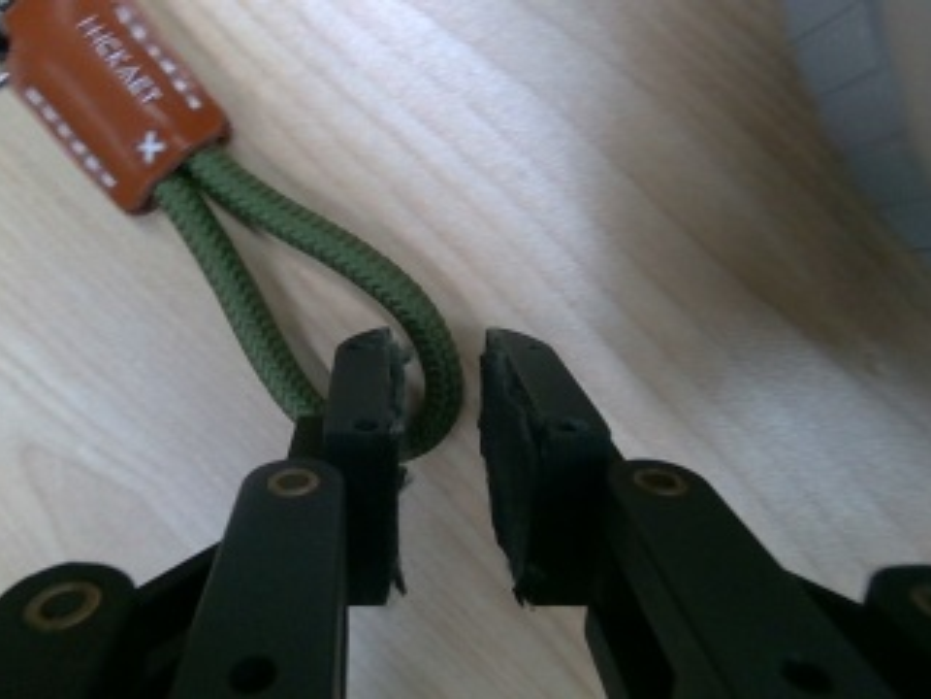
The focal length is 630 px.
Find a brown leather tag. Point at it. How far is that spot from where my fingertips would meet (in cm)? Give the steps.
Where the fingertips would meet: at (438, 386), depth ≈ 11.2 cm
Brown leather tag: at (117, 97), depth ≈ 10.4 cm
Ahead = object depth - fingertip depth = 10.4 - 11.2 = -0.8 cm
Right of the fingertips ≈ -5.3 cm
Down from the fingertips ≈ -4.8 cm
Distance = √(ahead² + right² + down²) = √((-0.8)² + (-5.3)² + (-4.8)²) = 7.2 cm
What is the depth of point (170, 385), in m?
0.121
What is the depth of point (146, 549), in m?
0.125
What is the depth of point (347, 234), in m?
0.111
